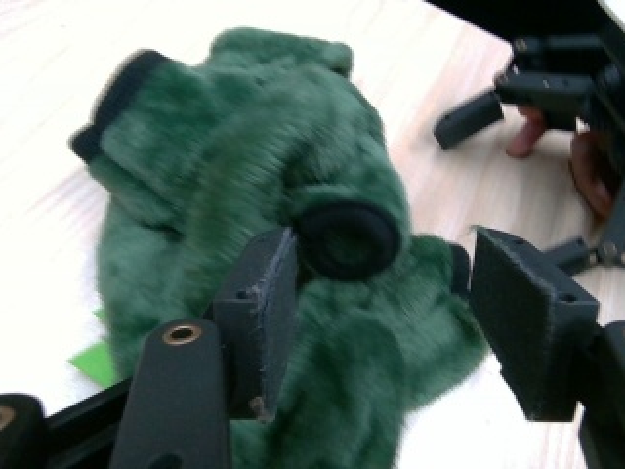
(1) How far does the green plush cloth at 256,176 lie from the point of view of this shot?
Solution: 13.6 cm
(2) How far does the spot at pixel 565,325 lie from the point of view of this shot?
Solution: 6.8 cm
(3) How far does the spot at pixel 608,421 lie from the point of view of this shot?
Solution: 6.1 cm
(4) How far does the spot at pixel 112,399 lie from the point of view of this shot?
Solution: 6.7 cm
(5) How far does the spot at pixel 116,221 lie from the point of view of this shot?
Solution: 16.3 cm
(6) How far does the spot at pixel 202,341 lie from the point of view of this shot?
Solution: 6.7 cm
